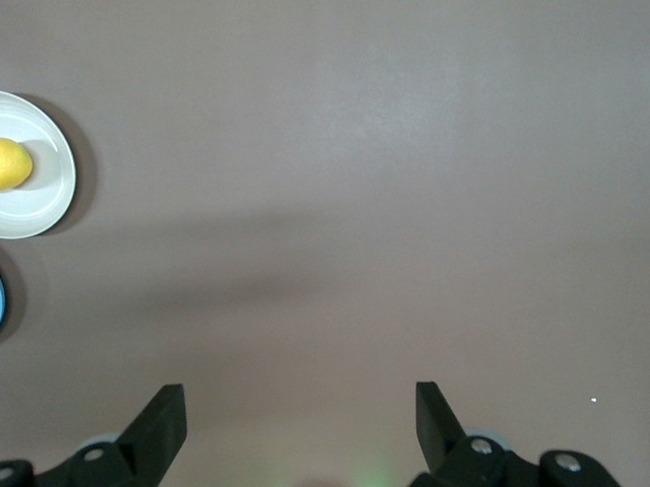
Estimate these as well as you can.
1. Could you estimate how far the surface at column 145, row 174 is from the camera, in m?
Around 0.566 metres.
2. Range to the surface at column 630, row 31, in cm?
The camera is 53.3 centimetres from the surface at column 630, row 31.
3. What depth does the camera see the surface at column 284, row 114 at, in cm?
The surface at column 284, row 114 sits about 55.1 centimetres away.
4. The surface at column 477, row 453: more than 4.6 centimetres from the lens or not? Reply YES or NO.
YES
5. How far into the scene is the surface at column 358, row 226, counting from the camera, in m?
Depth: 0.587 metres.
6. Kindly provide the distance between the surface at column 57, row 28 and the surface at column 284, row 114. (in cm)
Looks like 32.1 centimetres.
